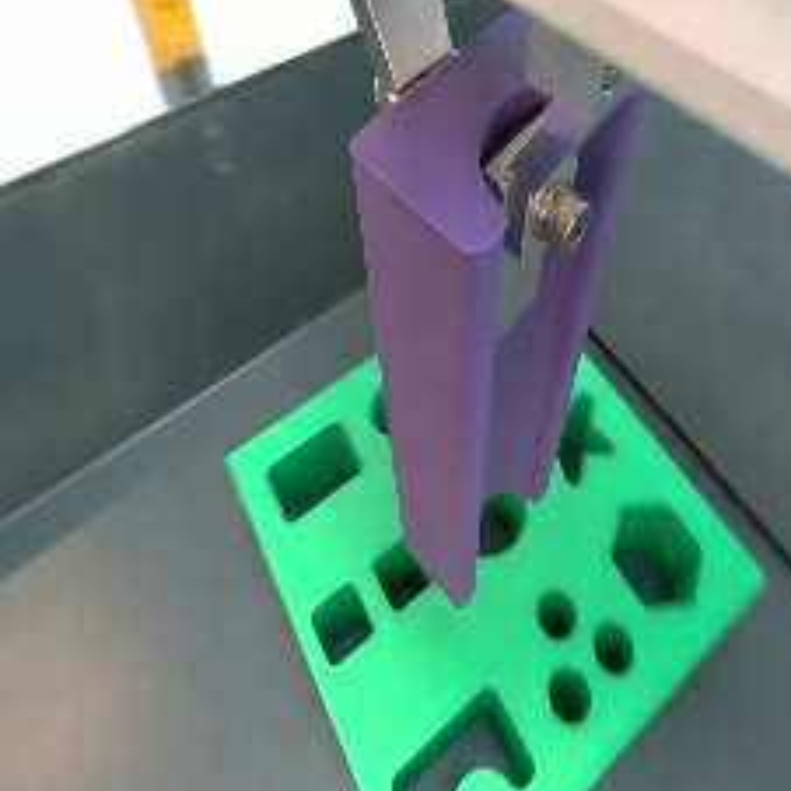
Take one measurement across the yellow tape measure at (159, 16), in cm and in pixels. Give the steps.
Real span ≈ 3.1 cm
Opposite edges: (142, 22), (189, 7)
Apparent span = √((189 - 142)² + (22 - 7)²) = 49 px
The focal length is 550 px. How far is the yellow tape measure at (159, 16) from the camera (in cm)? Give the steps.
Distance from the camera = focal length × real span / apparent span = 550 × 3.1 / 49 = 34.8 cm
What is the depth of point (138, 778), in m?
0.301
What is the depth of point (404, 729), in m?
0.268
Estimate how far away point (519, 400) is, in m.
0.198
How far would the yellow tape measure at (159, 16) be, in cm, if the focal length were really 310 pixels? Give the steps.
Distance from the camera = focal length × real span / apparent span = 310 × 3.1 / 49 = 19.6 cm
